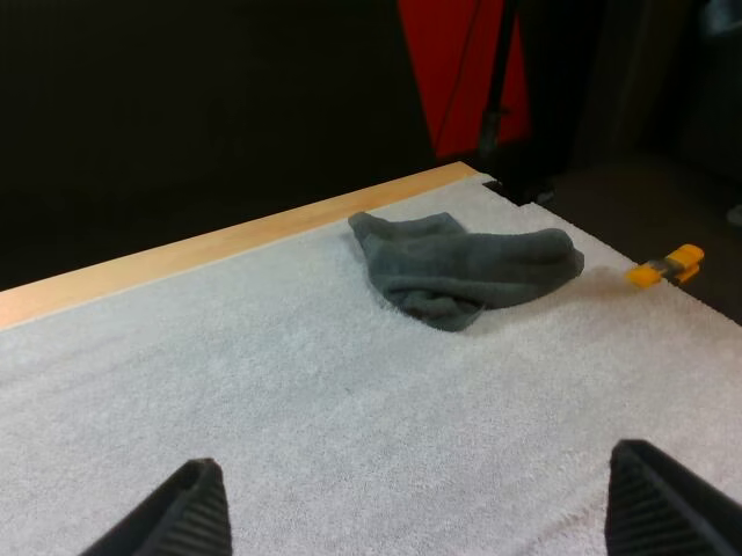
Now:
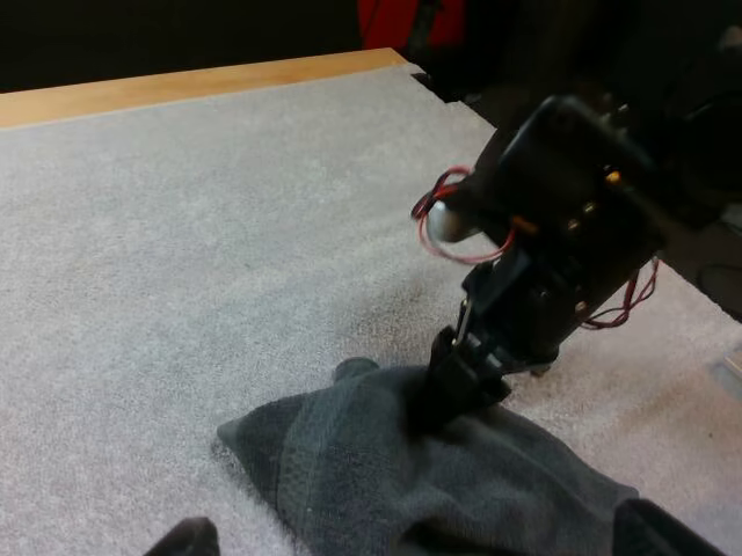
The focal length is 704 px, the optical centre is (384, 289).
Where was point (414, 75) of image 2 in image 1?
[486, 184]
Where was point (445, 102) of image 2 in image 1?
[518, 205]
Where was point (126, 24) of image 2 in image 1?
[223, 177]
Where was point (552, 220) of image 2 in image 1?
moved
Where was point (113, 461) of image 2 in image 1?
out of view
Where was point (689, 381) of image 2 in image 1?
out of view
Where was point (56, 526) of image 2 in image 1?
out of view
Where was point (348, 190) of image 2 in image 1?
hidden
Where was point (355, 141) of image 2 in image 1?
hidden
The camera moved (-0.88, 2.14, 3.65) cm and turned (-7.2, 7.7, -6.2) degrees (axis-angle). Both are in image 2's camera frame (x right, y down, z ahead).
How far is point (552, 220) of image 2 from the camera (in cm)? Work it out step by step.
Same point in image 1: it moved, so can't triangulate
Depth by eye ≈ 38.0 cm
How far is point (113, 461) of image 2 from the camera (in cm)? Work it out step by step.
Same point in image 1: out of view, so can't triangulate
Depth by eye ≈ 43.6 cm
